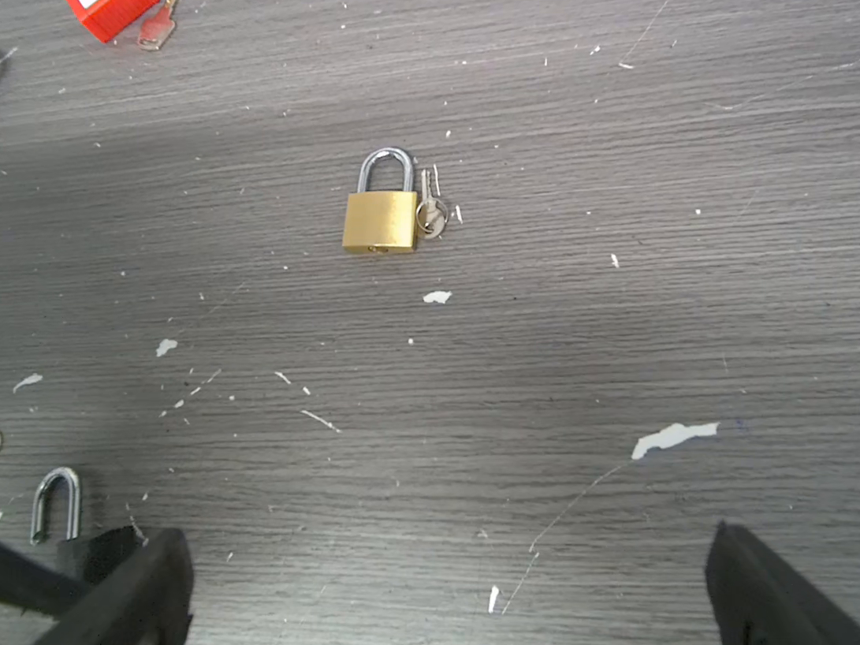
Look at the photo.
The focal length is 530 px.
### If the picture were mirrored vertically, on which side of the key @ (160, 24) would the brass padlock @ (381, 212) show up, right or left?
Right

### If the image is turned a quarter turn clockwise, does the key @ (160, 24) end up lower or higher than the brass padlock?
Higher

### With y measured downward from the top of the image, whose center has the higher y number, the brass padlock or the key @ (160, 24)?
The brass padlock

